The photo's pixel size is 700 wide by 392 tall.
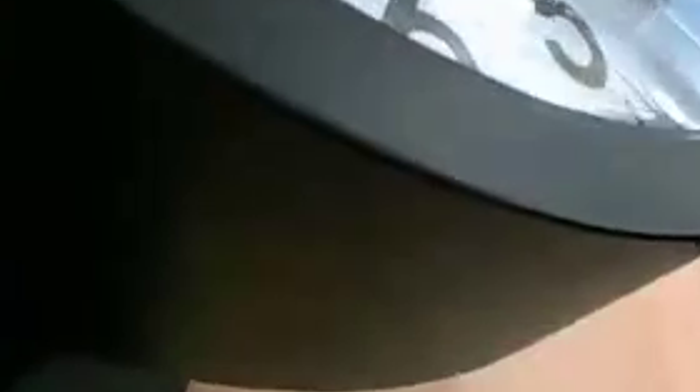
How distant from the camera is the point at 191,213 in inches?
2.45

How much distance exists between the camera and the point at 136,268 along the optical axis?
0.218 feet

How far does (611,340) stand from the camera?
0.213m

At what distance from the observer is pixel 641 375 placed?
21.8 cm

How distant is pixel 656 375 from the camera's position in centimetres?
22.2

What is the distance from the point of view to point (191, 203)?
6.1cm

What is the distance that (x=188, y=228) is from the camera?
0.063 m

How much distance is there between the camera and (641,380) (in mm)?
217
